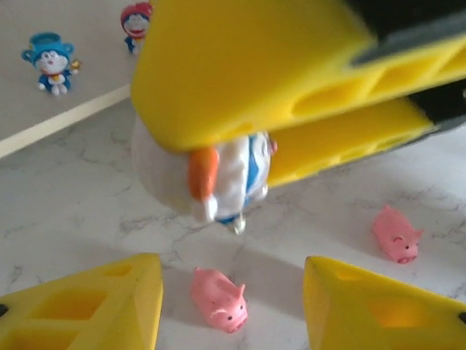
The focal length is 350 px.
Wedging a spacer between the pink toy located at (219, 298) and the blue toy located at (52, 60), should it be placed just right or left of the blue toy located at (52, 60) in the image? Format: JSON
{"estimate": "right"}

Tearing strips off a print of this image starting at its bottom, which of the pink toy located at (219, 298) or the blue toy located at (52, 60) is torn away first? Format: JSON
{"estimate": "the pink toy"}

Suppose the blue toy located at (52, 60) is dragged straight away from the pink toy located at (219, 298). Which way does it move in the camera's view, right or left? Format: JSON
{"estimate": "left"}

